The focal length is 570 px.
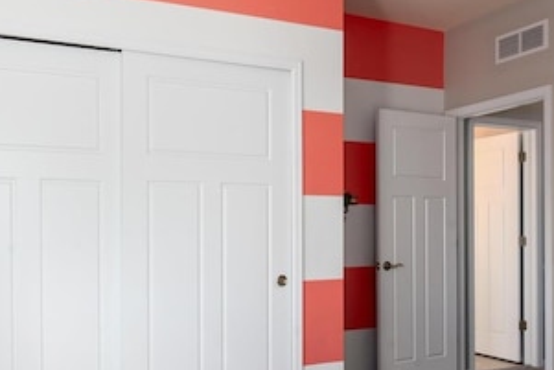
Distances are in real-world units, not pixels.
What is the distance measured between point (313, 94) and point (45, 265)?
1.60 metres

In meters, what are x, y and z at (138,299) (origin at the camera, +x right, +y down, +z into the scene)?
(-0.64, 0.53, 2.57)

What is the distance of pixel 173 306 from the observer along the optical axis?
8.72ft

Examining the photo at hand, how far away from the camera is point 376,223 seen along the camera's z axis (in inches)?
161

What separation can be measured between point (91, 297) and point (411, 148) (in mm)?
2590

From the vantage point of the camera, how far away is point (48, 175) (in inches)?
95.8

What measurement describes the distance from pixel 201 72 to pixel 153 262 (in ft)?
3.10

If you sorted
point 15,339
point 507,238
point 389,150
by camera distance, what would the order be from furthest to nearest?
point 507,238, point 389,150, point 15,339

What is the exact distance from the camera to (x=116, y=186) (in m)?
2.56

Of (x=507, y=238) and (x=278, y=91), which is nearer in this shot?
(x=278, y=91)

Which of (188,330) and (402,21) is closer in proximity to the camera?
(188,330)

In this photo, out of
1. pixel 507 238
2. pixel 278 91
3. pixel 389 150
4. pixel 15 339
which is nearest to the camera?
pixel 15 339

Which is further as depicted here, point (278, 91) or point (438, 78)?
point (438, 78)

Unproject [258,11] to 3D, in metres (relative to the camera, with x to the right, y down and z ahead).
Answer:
(-0.11, -0.86, 2.96)

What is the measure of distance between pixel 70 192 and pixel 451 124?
2.95m

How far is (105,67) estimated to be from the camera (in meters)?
2.60

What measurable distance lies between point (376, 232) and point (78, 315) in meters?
2.28

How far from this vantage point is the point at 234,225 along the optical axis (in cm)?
283

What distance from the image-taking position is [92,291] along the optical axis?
2504mm

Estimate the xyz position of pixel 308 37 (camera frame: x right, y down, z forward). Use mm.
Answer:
(149, -757, 3083)

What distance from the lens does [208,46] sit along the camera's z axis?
2.80 meters

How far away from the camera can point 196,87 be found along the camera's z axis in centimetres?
278

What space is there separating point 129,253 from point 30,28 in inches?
41.6
